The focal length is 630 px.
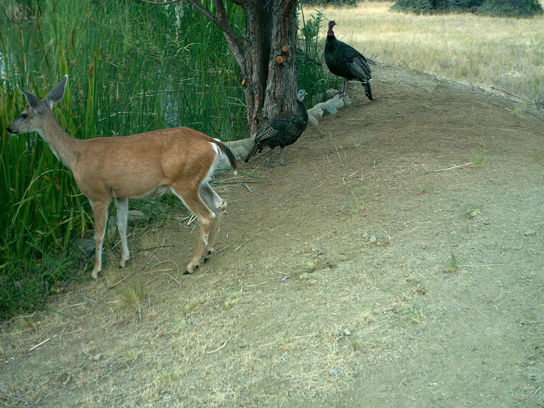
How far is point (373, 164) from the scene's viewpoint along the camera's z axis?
616 centimetres

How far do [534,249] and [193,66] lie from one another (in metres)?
5.74

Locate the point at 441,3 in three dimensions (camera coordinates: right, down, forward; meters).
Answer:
(6.22, -7.37, 23.22)

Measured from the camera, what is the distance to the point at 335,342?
369 cm

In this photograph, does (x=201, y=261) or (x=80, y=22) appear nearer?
(x=201, y=261)

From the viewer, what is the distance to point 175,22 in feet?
30.3

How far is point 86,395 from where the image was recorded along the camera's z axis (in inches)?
149

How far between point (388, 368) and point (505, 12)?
20162 millimetres

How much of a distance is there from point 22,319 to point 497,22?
59.2ft

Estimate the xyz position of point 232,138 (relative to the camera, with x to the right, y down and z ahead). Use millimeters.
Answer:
(-491, -817, 7840)

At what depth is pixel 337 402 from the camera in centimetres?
326

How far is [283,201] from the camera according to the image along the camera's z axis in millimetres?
5812

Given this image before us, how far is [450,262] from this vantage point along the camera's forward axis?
165 inches

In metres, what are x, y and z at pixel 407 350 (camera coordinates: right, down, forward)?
(0.75, 0.82, 3.51)

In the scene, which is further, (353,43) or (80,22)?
(353,43)

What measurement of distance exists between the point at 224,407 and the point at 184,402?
0.86 feet

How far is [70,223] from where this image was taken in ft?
17.4

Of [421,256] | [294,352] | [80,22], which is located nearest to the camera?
[294,352]

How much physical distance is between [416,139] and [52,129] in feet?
12.1

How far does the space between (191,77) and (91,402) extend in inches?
219

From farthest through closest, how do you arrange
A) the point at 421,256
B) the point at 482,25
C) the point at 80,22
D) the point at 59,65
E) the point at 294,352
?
the point at 482,25, the point at 80,22, the point at 59,65, the point at 421,256, the point at 294,352

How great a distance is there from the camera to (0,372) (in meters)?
4.18

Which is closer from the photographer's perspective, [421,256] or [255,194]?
[421,256]
